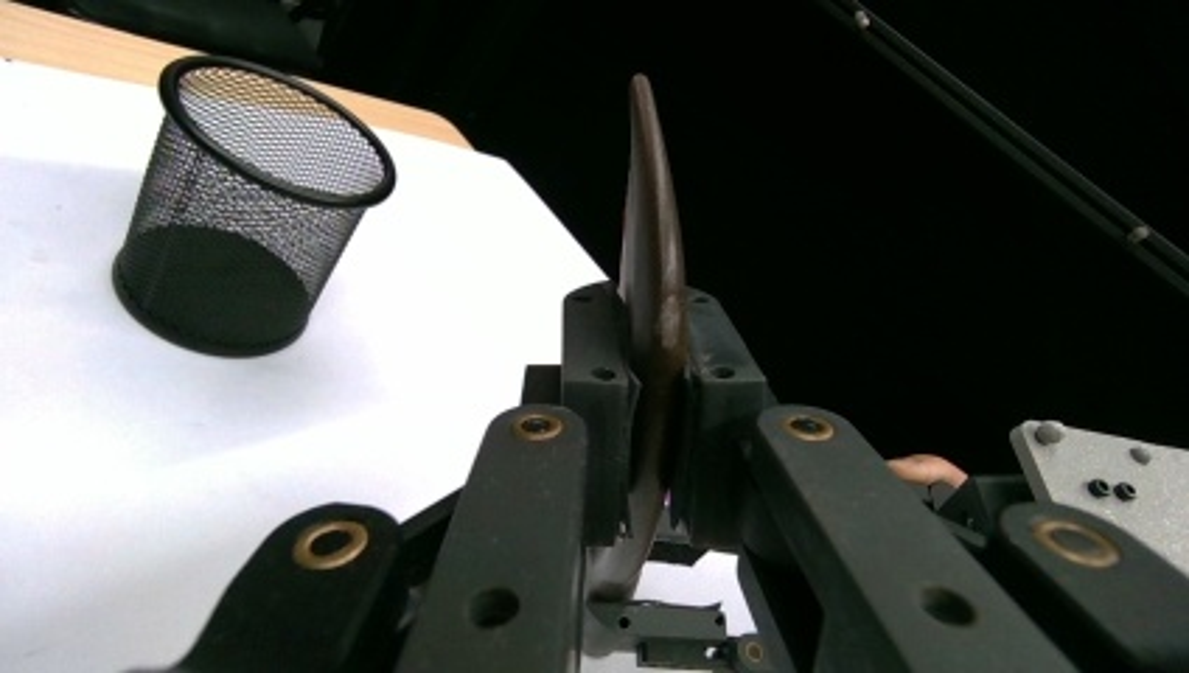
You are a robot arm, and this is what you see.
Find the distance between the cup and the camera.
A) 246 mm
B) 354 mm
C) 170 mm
A) 246 mm
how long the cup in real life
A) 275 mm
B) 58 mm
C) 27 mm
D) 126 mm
D) 126 mm
